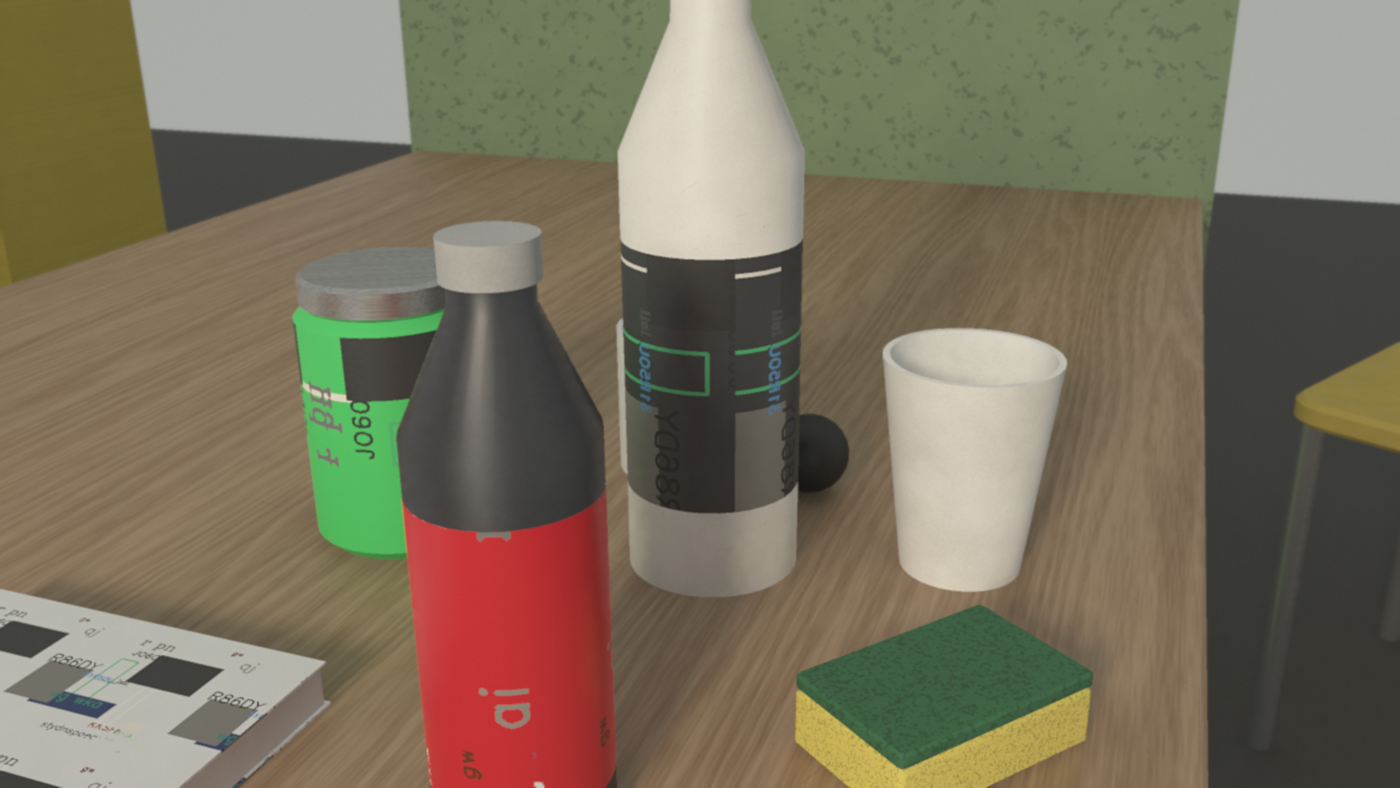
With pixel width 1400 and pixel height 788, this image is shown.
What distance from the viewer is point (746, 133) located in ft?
1.631

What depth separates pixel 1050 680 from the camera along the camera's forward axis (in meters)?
0.447

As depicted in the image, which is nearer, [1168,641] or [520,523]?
[520,523]

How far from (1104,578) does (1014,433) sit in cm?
9.4

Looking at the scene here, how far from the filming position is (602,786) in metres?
0.415

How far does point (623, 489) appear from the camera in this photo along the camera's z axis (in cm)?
66.3

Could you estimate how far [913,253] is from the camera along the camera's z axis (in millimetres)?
1099

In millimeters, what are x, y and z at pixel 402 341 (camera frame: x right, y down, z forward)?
(-127, -22, 554)

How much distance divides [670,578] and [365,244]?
678mm

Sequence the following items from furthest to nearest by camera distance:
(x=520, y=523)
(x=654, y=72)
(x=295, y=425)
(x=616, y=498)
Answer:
(x=295, y=425)
(x=616, y=498)
(x=654, y=72)
(x=520, y=523)

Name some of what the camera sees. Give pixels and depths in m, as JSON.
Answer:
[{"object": "cup", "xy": [968, 450], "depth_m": 0.531}, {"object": "bottle", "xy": [507, 531], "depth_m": 0.365}]

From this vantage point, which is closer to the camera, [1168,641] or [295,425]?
[1168,641]

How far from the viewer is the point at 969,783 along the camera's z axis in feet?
1.413

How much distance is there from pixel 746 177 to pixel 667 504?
14.4 cm

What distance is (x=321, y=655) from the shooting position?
51.9cm

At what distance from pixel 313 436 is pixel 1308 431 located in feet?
4.017

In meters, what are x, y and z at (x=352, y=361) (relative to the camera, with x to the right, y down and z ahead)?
(-0.148, -0.014, 0.555)

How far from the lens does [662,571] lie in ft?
1.850
